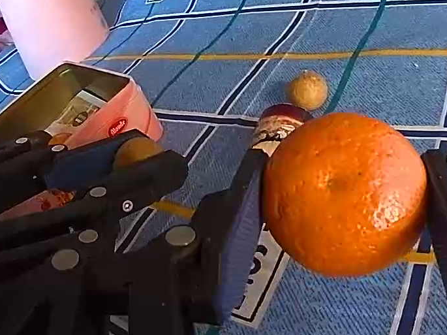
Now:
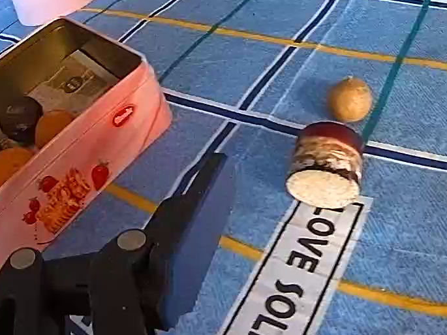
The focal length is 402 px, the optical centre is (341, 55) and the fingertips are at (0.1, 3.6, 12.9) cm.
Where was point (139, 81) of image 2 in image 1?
[129, 98]
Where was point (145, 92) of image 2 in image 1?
[134, 107]
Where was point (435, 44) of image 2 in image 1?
[389, 36]
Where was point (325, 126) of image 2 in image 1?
[277, 108]
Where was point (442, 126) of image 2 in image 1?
[393, 102]
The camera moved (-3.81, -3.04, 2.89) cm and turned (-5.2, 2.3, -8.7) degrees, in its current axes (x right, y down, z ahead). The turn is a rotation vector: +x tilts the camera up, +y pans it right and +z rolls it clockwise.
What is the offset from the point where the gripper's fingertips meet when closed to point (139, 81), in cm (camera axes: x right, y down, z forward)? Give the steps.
Match in image 1: (129, 98)
Lens distortion: large, but it has little effect on this depth
Corrected for the turn = (129, 98) rotated by (5.2, -2.3, 8.7) degrees = (107, 28)
Parallax in y = 28 - 81 = -53 px
Pixels from centre = 28 - 55 = -27 px
Depth = (focal length × move down - pixels from centre × move ahead) / parallax = (402 × (-3.04) - (-27) × 2.89) / (-53) = (-1222.08 - (-78.03)) / (-53) = -1144.05 / (-53) = 21.6 cm
Right of the camera ≈ -12.0 cm
Down from the camera ≈ 1.6 cm
Offset = (right, down, depth) - fingertips = (-12.0, 1.6, 21.6) - (0.1, 3.6, 12.9) = (-12.1, -2.0, 8.7) cm
Would the fingertips close on that exact spot? no
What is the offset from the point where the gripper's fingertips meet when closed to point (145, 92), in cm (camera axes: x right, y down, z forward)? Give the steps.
Match in image 1: (134, 107)
Lens distortion: large, but it has little effect on this depth
Corrected for the turn = (134, 107) rotated by (5.2, -2.3, 8.7) degrees = (111, 37)
Parallax in y = 37 - 92 = -55 px
Pixels from centre = 37 - 55 = -18 px
Depth = (focal length × move down - pixels from centre × move ahead) / parallax = (402 × (-3.04) - (-18) × 2.89) / (-55) = (-1222.08 - (-52.02)) / (-55) = -1170.06 / (-55) = 21.3 cm
Right of the camera ≈ -11.4 cm
Down from the camera ≈ 2.1 cm
Offset = (right, down, depth) - fingertips = (-11.4, 2.1, 21.3) - (0.1, 3.6, 12.9) = (-11.5, -1.5, 8.4) cm
Would the fingertips close on that exact spot? no
